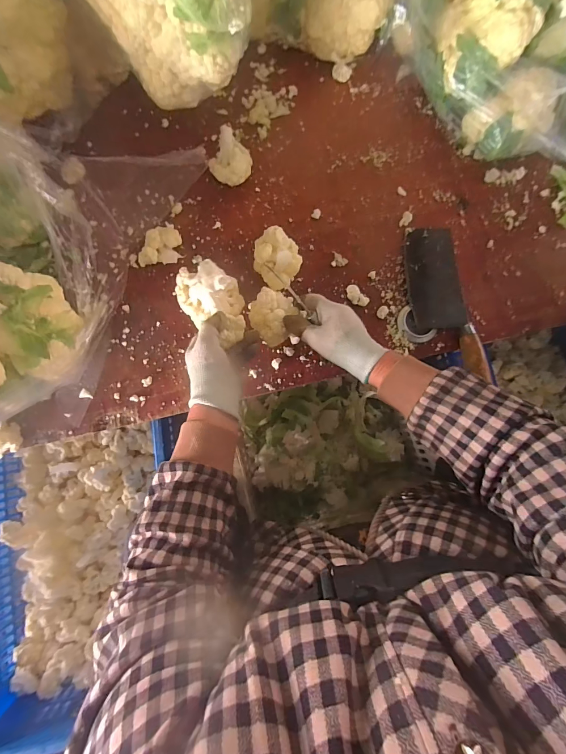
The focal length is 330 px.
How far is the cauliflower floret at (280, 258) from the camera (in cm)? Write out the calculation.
Opposite edges: (277, 226), (277, 291)
Real size ~ 9.7 cm
Size in pixels = 291 - 226 = 65 px
Distance = focal length * real size / size in pixels = 330 * 9.7 / 65 = 49.2 cm
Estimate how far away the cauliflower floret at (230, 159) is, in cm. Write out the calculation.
Opposite edges: (230, 126), (230, 187)
Real size ~ 9.6 cm
Size in pixels = 187 - 126 = 61 px
Distance = focal length * real size / size in pixels = 330 * 9.6 / 61 = 51.9 cm
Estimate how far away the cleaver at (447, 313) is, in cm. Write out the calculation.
Opposite edges: (441, 228), (487, 381)
Real size ~ 25.1 cm
Size in pixels = sqrt((487 - 441)**2 + (381 - 228)**2) = 160 px
Distance = focal length * real size / size in pixels = 330 * 25.1 / 160 = 51.8 cm
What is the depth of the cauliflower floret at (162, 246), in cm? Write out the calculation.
Opposite edges: (137, 255), (181, 256)
Real size ~ 6.8 cm
Size in pixels = sqrt((181 - 137)**2 + (256 - 255)**2) = 44 px
Distance = focal length * real size / size in pixels = 330 * 6.8 / 44 = 51.0 cm
